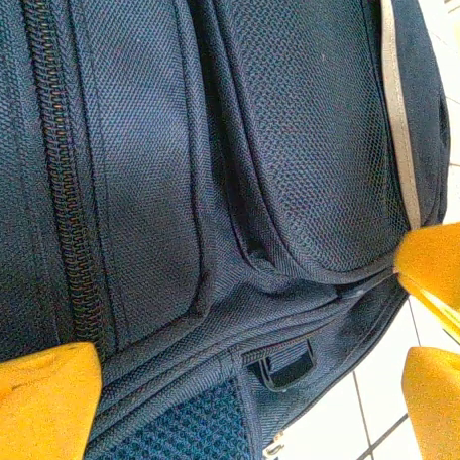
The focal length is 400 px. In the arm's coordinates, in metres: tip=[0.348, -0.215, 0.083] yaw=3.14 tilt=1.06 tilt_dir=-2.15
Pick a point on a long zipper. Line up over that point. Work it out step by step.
Long zipper: pixel (65, 228)
Where the gripper would land: (172, 366)
Gap right in the image ≈ -0.039 m
Gap up in the image ≈ 0.030 m
Image right, in the arm's axes = (cos(yaw), sin(yaw)) = (cos(3.14), sin(3.14)) = (-1.000, 0.002)
Image up, in the arm's axes = (-sin(yaw), cos(yaw)) = (-0.002, -1.000)
Move = gap right * image right + gap up * image up = -0.039 * (-1.000, 0.002) + 0.030 * (-0.002, -1.000) = (0.039, -0.030) m
Target = tip + move = (0.348, -0.215) + (0.039, -0.030) = (0.387, -0.245) m
Distance to move = sqrt(0.039^2 + (-0.030)^2) = 0.049 m
Lined up before the move (within 0.02 m)? 0.049 >= 0.02, so no
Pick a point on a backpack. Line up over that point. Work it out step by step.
Backpack: pixel (226, 178)
Where the gripper would land: (172, 366)
Gap right in the image ≈ 0.012 m
Gap up in the image ≈ 0.061 m
Image right, in the arm's axes = (cos(yaw), sin(yaw)) = (cos(3.14), sin(3.14)) = (-1.000, 0.002)
Image up, in the arm's axes = (-sin(yaw), cos(yaw)) = (-0.002, -1.000)
Move = gap right * image right + gap up * image up = 0.012 * (-1.000, 0.002) + 0.061 * (-0.002, -1.000) = (-0.012, -0.061) m
Target = tip + move = (0.348, -0.215) + (-0.012, -0.061) = (0.336, -0.276) m
Distance to move = sqrt((-0.012)^2 + (-0.061)^2) = 0.062 m
Lined up before the move (within 0.02 m)? 0.062 >= 0.02, so no
